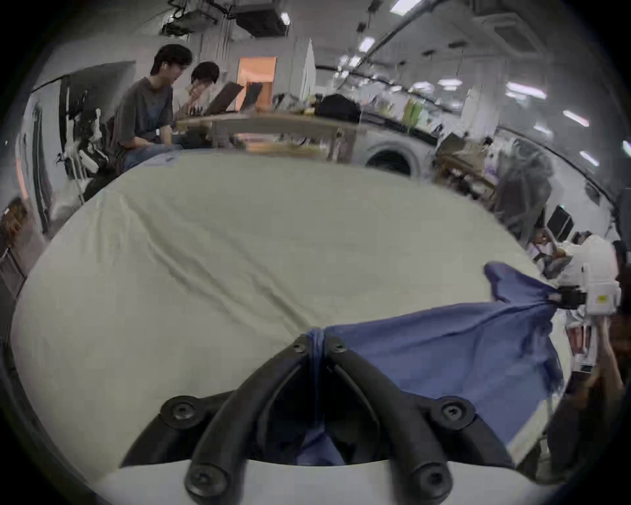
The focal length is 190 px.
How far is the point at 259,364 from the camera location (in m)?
0.178

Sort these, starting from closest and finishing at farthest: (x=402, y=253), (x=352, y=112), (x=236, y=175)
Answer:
(x=402, y=253), (x=236, y=175), (x=352, y=112)

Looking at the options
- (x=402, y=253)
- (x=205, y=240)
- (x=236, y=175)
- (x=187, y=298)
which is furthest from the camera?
(x=236, y=175)

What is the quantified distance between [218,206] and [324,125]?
0.765 meters

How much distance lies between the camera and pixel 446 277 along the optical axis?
0.355m

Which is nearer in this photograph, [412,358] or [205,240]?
[412,358]

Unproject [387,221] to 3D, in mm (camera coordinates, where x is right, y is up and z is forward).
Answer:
(195, 85, 482)

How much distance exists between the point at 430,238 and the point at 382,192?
0.925 feet

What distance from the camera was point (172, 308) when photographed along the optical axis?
0.637 ft

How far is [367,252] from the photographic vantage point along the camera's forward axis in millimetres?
363

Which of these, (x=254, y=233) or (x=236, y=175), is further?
(x=236, y=175)

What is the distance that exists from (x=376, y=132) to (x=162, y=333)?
4.265ft

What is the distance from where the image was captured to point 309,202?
0.471 meters

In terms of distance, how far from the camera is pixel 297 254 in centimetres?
31.7

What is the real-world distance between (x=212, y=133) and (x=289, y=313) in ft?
4.068

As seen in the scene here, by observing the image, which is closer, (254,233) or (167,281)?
(167,281)

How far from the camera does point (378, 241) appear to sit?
1.307 feet

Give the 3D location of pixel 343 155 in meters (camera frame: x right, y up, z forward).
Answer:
(0.181, 0.637, 1.106)

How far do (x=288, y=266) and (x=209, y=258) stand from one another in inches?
5.14

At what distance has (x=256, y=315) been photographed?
8.73 inches

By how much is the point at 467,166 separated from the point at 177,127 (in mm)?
1961

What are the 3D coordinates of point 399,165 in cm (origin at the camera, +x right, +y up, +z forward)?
(58.6, 60.9, 113.3)

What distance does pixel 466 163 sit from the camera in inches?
41.66
